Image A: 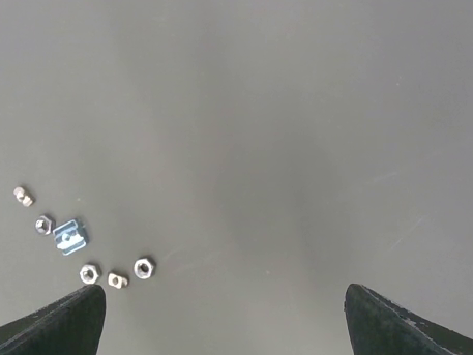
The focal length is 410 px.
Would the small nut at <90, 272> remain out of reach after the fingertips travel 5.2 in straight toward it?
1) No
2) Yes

2

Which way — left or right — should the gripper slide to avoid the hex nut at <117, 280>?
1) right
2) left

1

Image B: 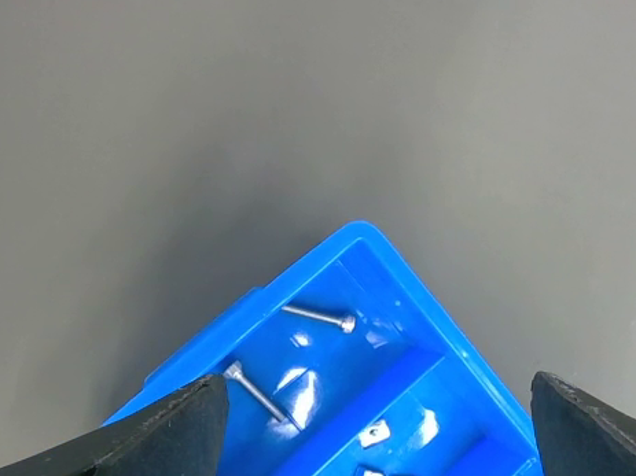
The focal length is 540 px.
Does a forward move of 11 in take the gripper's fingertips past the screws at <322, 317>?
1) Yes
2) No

1

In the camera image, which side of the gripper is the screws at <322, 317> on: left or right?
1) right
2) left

2

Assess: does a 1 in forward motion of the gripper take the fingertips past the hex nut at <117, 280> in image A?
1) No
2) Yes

1

